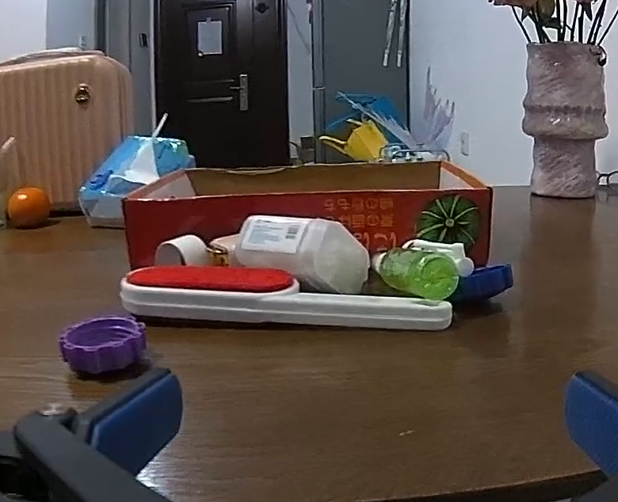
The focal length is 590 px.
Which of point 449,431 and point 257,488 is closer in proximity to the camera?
point 257,488

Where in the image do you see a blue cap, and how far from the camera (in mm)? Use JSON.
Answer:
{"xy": [486, 280], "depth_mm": 397}

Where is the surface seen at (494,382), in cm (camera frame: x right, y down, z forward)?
(9.9, 7.2, 30.3)

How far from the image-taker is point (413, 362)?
33.5 cm

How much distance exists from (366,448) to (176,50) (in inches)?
201.55

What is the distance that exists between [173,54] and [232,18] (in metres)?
0.603

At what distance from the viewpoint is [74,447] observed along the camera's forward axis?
78mm

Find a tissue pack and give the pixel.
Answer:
[133, 172]

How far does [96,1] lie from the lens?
350.7 centimetres

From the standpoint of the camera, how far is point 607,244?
0.566 m

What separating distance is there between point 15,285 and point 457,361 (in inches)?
16.03

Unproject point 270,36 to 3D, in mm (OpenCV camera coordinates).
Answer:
(-360, -1842, 4871)

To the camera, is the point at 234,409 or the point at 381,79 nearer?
the point at 234,409

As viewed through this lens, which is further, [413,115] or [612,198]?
[413,115]

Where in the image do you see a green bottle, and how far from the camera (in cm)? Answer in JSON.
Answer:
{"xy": [422, 272], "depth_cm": 39.6}

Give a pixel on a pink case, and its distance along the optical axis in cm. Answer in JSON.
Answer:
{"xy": [42, 132], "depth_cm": 81.2}

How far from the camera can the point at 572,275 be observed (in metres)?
0.474

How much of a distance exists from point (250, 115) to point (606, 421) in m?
5.095

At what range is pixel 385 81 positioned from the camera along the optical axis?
130.22 inches

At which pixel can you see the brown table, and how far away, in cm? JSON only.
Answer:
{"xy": [612, 298], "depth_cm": 40.7}

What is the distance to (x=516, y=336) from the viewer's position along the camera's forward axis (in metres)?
0.359

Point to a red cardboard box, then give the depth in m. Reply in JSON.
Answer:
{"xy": [185, 219], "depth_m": 0.515}

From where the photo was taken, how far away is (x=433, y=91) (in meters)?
2.668
